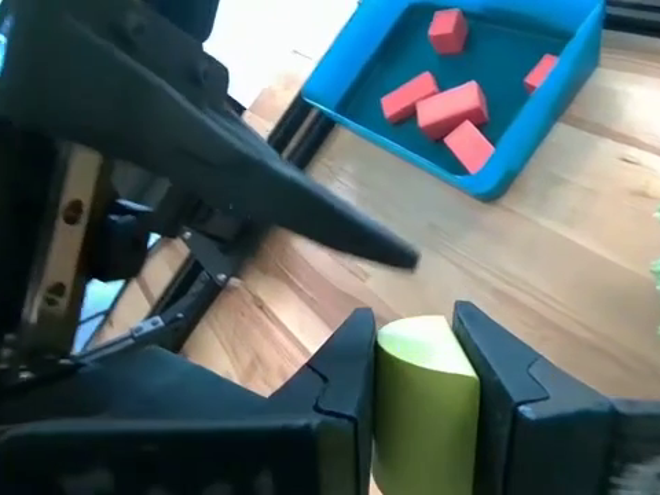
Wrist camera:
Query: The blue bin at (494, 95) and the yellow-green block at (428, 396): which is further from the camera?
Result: It's the blue bin.
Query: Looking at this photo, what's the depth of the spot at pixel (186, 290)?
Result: Maybe 23.5 inches.
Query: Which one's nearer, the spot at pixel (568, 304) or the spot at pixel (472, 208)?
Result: Pretty sure it's the spot at pixel (568, 304).
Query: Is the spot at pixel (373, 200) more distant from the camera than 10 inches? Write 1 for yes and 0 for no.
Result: 1
